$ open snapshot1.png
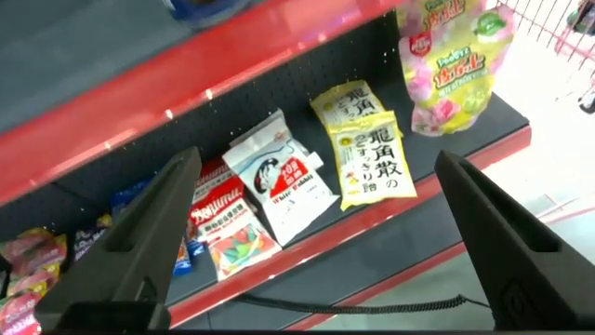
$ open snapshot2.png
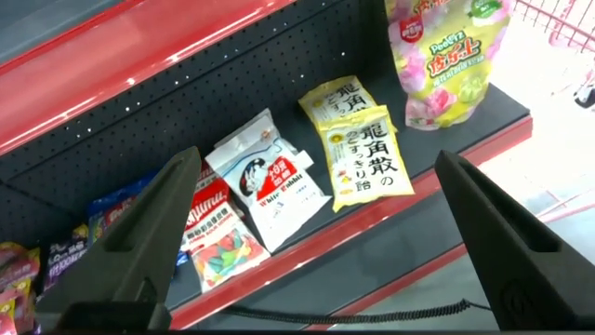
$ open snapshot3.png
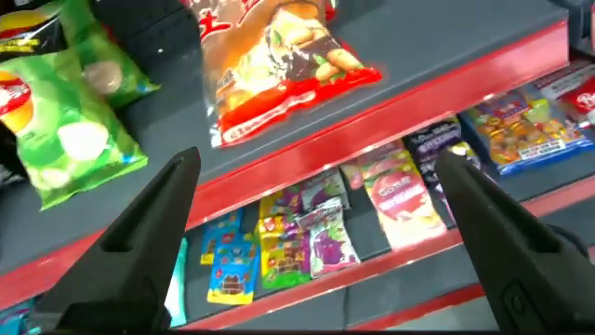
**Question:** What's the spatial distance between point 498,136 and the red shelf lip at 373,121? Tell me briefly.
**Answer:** approx 46.8 centimetres

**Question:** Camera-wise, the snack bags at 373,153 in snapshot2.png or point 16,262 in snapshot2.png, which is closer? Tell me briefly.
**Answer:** The snack bags at 373,153 in snapshot2.png is nearer the lens.

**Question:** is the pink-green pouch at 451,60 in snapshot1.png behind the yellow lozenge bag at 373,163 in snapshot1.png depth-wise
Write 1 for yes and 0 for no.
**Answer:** 0

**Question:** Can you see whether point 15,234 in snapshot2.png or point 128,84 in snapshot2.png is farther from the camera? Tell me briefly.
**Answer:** The more distant is point 15,234 in snapshot2.png.

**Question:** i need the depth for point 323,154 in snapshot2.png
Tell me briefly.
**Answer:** Approximately 58.4 centimetres.

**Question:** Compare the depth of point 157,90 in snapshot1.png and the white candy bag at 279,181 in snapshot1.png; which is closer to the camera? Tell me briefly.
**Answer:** Point 157,90 in snapshot1.png, I think.

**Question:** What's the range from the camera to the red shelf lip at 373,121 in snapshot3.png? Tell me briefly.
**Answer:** Maybe 28.6 centimetres.

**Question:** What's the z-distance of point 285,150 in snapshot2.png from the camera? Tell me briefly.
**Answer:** 56.0 centimetres, roughly.

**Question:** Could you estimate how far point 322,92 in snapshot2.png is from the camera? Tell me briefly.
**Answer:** It's 65.0 centimetres away.

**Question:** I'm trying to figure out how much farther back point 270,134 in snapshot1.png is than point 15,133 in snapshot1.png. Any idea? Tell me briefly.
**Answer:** Point 270,134 in snapshot1.png is farther by 41.4 centimetres.

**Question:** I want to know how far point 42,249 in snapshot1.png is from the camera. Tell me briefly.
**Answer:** Close to 68.7 centimetres.

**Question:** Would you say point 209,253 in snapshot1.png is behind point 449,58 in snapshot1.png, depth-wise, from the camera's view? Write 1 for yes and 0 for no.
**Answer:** 1

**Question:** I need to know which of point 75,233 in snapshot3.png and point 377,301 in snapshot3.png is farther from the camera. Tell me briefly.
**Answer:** point 377,301 in snapshot3.png

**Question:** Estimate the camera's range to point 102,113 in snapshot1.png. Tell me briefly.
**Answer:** Close to 21.4 centimetres.

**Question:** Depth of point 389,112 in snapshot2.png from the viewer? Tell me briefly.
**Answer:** Roughly 59.9 centimetres from the viewpoint.

